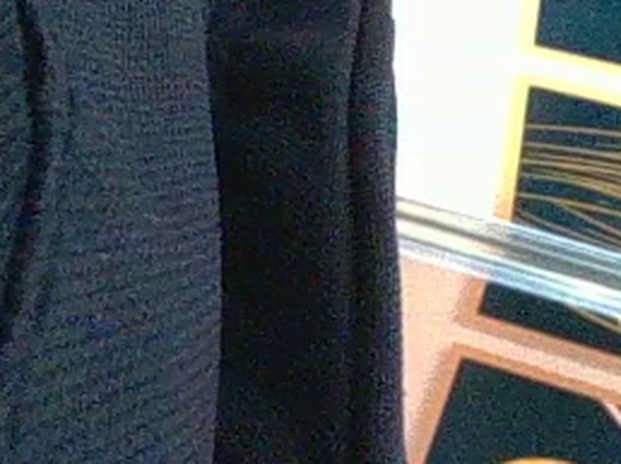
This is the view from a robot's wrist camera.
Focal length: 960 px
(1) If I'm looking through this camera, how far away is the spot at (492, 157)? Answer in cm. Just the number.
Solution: 77.5
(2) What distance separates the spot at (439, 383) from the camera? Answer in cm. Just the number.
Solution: 84.1
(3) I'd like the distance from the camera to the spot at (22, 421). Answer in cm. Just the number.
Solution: 6.8
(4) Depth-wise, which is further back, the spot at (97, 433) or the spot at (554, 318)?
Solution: spot at (554, 318)
